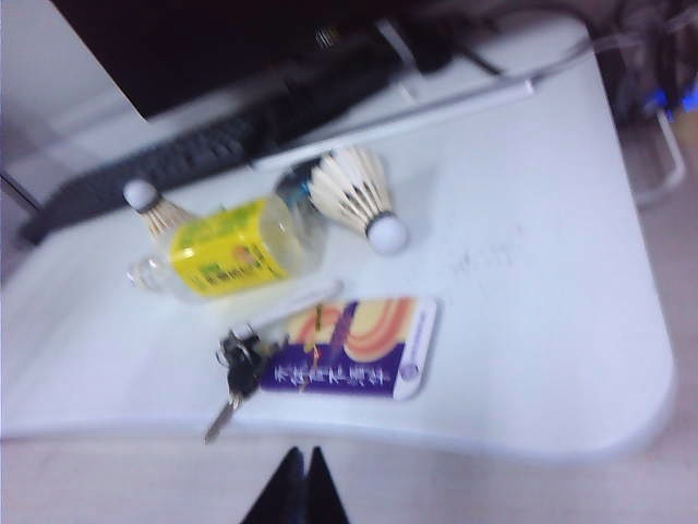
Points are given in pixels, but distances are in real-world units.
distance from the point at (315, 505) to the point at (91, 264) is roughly 59.4 cm
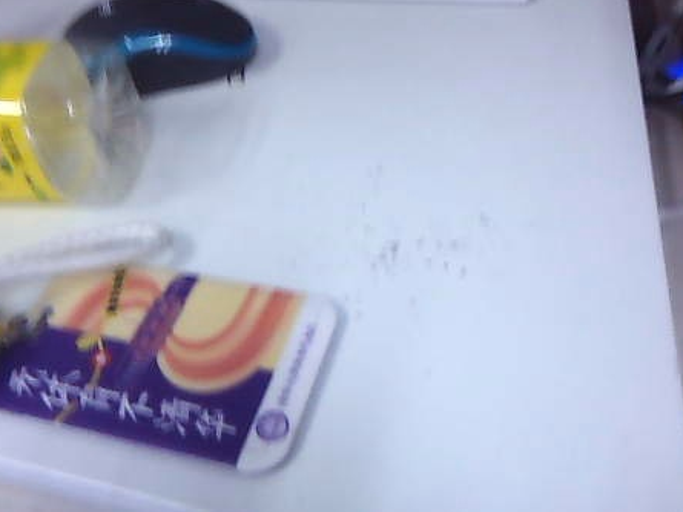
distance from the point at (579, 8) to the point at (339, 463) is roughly 28.3 cm
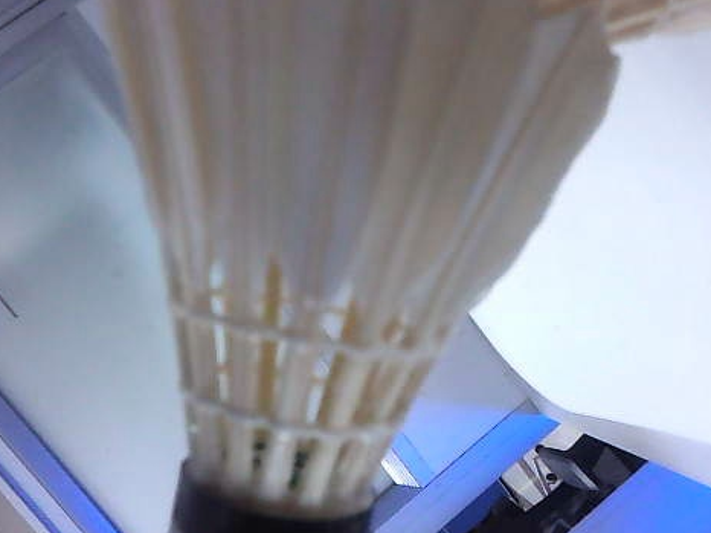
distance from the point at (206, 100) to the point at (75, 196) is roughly 64.4 cm
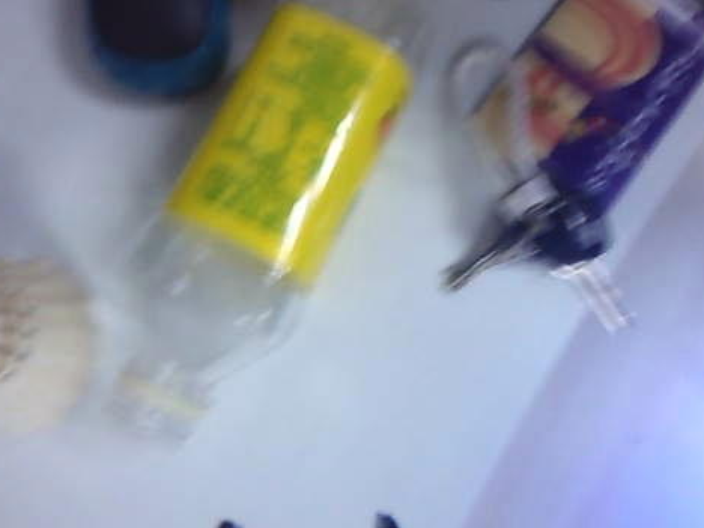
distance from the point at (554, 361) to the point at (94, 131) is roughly 20.8 cm
